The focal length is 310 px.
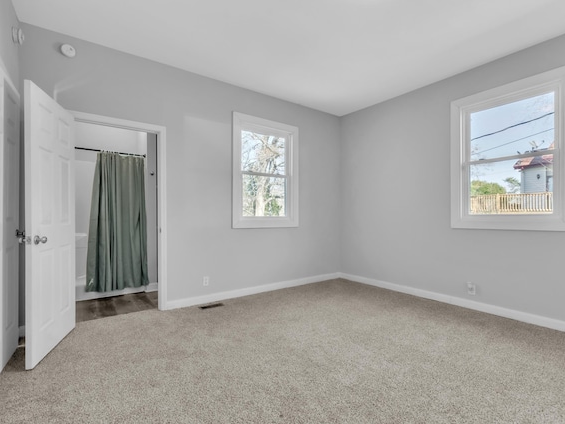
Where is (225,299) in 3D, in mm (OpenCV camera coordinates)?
(-704, 1083, 3890)

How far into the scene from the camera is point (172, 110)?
3.55m

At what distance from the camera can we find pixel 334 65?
347cm

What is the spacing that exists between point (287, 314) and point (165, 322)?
1.22 m

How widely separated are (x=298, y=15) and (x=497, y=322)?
11.1ft

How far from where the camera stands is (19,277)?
8.81 ft

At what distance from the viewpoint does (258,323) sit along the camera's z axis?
3.05m

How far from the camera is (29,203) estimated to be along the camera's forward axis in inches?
87.2

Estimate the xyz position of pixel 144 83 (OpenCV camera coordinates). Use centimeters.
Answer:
(-148, -138, 339)

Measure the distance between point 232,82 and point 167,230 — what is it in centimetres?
200

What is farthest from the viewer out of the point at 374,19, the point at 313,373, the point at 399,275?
the point at 399,275

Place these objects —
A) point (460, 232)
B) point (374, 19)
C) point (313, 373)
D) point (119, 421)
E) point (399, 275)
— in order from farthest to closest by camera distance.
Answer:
point (399, 275), point (460, 232), point (374, 19), point (313, 373), point (119, 421)

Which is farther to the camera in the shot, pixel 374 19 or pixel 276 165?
pixel 276 165

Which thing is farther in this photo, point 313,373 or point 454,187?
point 454,187

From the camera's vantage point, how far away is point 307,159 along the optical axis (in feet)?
15.7

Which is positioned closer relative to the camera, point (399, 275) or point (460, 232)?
point (460, 232)

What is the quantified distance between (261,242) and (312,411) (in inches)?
108

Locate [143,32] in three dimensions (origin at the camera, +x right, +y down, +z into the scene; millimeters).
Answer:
(-1280, -1654, 2910)

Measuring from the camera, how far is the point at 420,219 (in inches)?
158

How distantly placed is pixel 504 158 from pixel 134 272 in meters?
4.74

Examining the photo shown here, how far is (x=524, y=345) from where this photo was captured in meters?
2.50

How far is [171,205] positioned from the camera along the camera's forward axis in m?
3.51

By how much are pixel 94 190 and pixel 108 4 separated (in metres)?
2.43
